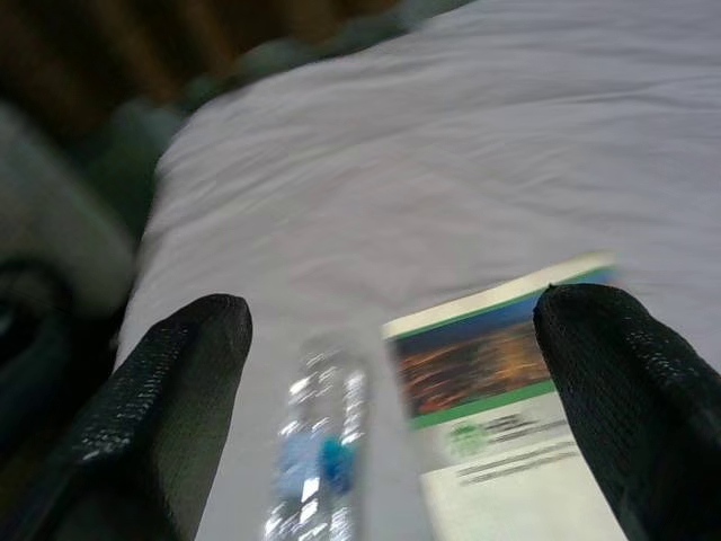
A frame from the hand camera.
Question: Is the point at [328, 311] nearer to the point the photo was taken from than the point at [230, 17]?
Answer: yep

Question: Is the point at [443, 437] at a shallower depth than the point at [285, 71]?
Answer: yep

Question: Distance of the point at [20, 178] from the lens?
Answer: The camera is 19.7 inches from the point at [20, 178].

